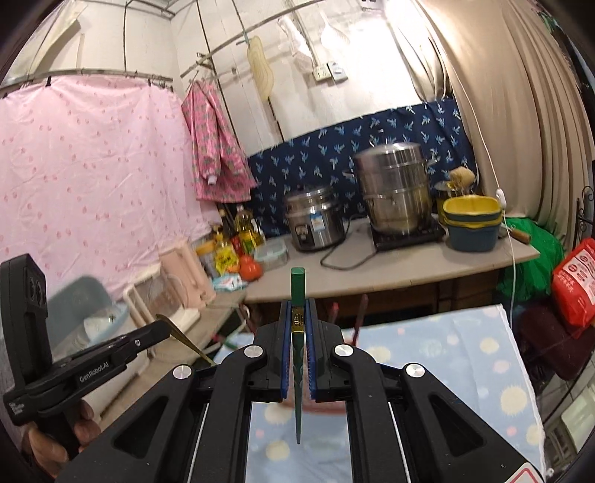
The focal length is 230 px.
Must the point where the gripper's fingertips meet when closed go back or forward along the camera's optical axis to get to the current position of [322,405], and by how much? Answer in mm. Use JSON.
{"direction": "forward", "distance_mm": 212}

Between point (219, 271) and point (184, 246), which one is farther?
point (219, 271)

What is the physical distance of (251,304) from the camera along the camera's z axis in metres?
0.931

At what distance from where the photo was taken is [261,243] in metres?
1.144

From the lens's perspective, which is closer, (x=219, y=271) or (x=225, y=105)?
(x=219, y=271)

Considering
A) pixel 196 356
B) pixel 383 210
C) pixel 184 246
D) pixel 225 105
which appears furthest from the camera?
pixel 225 105

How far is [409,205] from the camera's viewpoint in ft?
2.380

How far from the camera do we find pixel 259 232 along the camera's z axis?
118.9 centimetres

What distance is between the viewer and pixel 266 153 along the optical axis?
115.0 cm

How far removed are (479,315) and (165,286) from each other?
2.920 feet

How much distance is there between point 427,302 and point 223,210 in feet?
3.385

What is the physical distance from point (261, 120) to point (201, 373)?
4.518ft

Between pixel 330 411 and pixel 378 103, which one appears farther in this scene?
pixel 378 103

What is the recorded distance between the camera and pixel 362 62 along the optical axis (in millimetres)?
892

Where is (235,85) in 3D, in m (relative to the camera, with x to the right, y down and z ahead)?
(-0.390, -1.005, 1.108)

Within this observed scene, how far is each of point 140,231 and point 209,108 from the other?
2.396ft

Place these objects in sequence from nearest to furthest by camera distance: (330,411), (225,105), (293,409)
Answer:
(330,411)
(293,409)
(225,105)

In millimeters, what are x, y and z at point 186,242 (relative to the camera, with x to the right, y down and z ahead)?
(-369, -24, 696)

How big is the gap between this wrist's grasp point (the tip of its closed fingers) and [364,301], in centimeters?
20.9

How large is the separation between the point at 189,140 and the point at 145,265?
0.725m

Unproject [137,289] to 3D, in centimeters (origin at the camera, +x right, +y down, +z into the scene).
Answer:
(-49.9, 12.4, 57.7)

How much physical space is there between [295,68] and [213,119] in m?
0.544

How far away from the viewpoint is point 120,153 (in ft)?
2.272

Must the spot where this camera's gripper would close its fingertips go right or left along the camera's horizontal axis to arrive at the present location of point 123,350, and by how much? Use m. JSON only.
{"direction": "left", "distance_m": 0.123}

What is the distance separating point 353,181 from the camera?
1.107 metres

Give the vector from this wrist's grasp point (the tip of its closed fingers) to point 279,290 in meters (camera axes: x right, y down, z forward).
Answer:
(-0.069, 0.104, 0.656)

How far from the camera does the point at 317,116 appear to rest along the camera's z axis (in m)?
1.095
